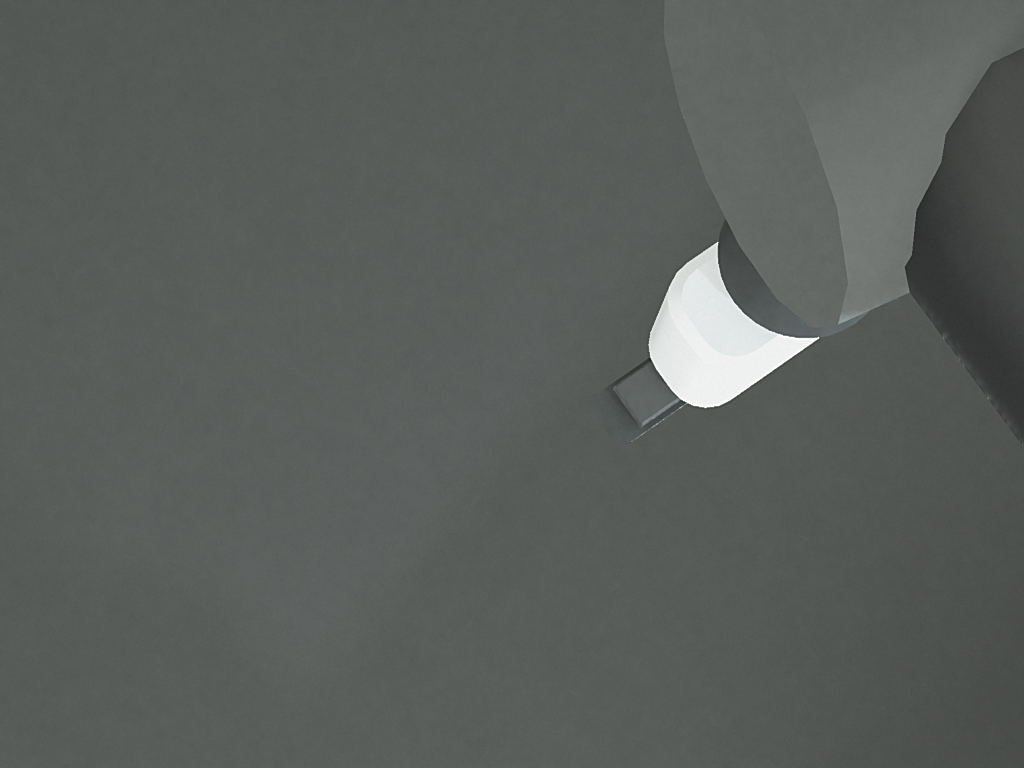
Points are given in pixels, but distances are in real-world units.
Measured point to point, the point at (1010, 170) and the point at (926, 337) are 1.3 m apart.
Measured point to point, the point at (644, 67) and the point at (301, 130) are 0.3 m apart.
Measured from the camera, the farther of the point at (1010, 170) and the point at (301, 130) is the point at (301, 130).
